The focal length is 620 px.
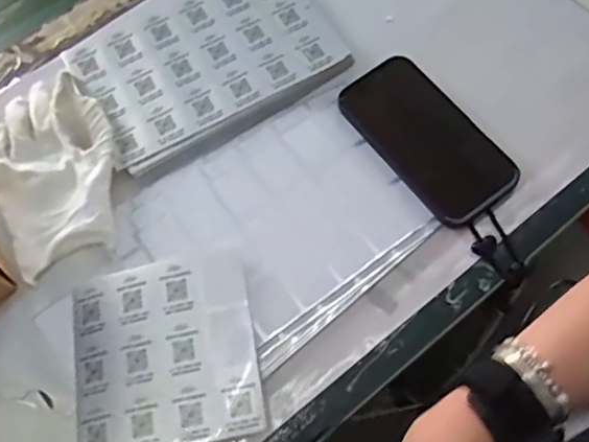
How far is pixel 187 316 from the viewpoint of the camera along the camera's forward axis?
444mm

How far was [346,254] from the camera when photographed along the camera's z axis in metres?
0.459

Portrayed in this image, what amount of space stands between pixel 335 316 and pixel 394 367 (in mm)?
55

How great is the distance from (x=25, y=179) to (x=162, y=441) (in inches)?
9.37

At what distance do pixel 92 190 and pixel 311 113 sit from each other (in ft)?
0.595

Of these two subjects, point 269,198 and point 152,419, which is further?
point 269,198

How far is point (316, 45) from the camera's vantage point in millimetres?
526

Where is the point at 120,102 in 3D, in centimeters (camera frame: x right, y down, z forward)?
(-14.1, -9.6, 52.3)

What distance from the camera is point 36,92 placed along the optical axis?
0.549m

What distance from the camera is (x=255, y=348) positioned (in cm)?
43.1

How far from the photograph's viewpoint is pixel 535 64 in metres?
0.530

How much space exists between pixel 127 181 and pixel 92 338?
0.123 m

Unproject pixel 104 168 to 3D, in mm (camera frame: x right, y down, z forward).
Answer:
(-146, -40, 495)

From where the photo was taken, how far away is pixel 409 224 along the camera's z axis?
465mm

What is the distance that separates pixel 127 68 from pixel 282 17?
13.8 cm

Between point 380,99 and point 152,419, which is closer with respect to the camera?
point 152,419

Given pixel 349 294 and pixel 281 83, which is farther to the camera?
pixel 281 83

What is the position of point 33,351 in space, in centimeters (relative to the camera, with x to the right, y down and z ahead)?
(-18.9, 9.6, 46.4)

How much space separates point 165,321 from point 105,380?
0.058m

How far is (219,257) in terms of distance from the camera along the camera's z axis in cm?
46.0

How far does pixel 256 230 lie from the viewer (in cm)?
46.9
